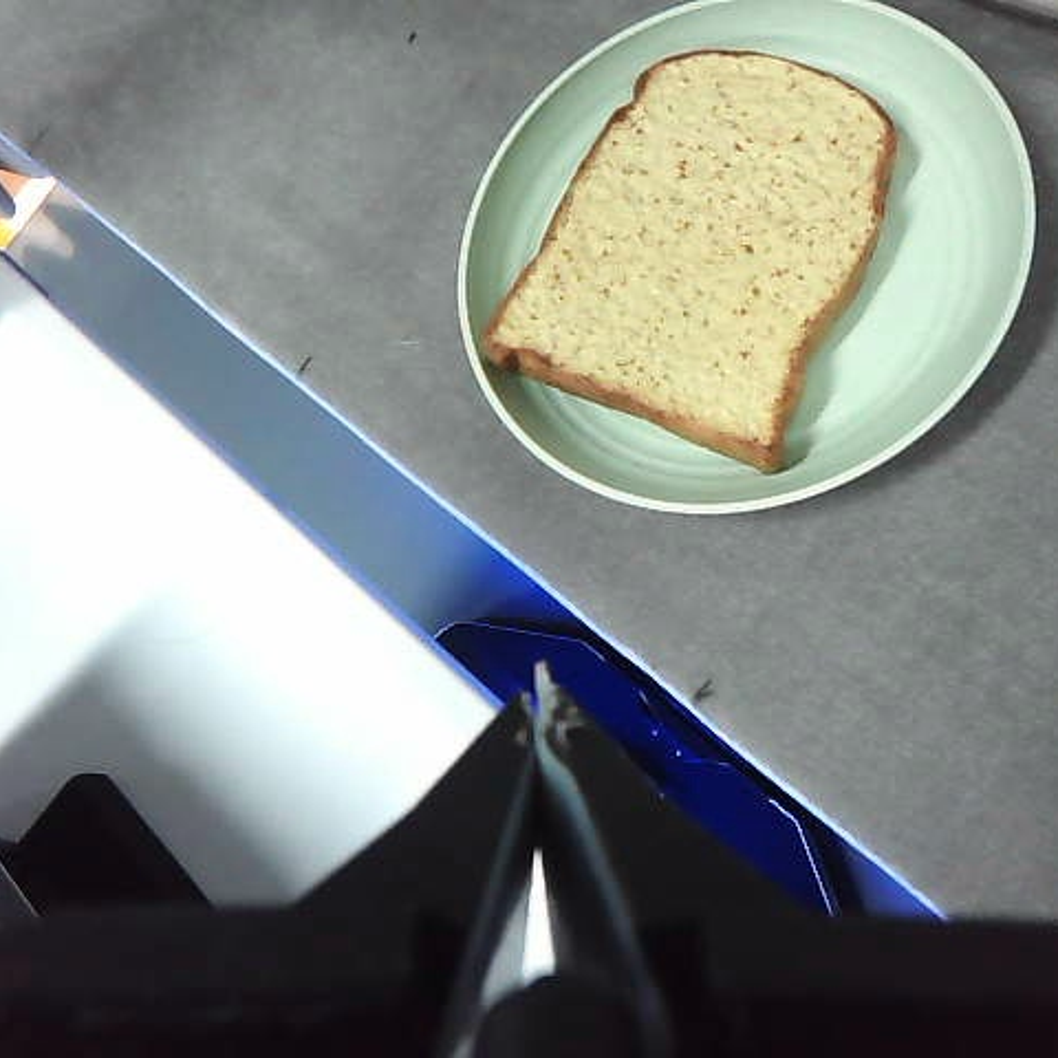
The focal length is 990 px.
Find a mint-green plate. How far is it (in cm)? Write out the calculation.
Pixel: (924, 329)
Endpoints: (461, 256), (1030, 256)
Span in the image = 1030 − 461 = 569 px
Actual span ≈ 19.6 cm
Distance = focal length × actual span ÷ span in the image = 990 × 19.6 ÷ 569 = 34.1 cm
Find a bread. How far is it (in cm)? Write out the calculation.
Pixel: (713, 230)
Endpoints: (628, 410), (779, 58)
Span in the image = √((779 − 628)² + (410 − 58)²) = 383 px
Actual span ≈ 14.4 cm
Distance = focal length × actual span ÷ span in the image = 990 × 14.4 ÷ 383 = 37.2 cm
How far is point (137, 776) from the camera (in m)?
0.40
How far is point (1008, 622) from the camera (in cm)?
31.1
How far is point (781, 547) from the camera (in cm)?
34.1
